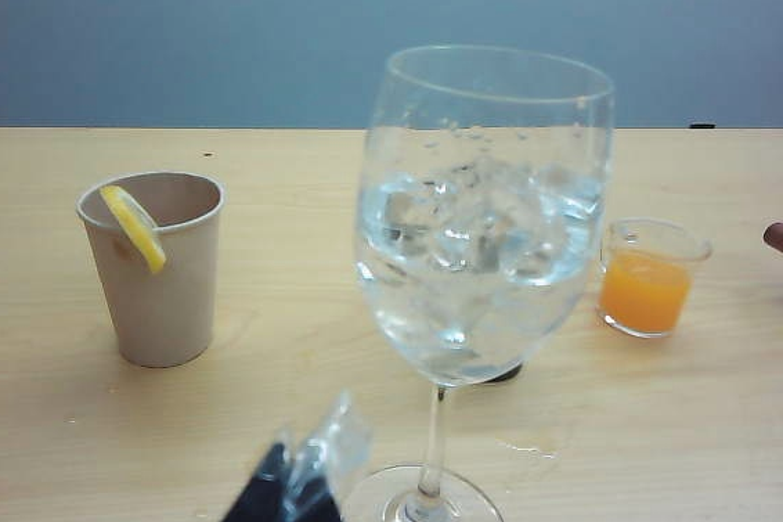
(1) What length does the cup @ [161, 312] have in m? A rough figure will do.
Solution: 0.11 m
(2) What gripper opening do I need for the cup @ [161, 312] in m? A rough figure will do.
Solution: 0.06 m
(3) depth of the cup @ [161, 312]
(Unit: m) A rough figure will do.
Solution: 0.33 m
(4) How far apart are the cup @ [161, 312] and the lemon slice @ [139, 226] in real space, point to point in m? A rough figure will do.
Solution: 0.07 m
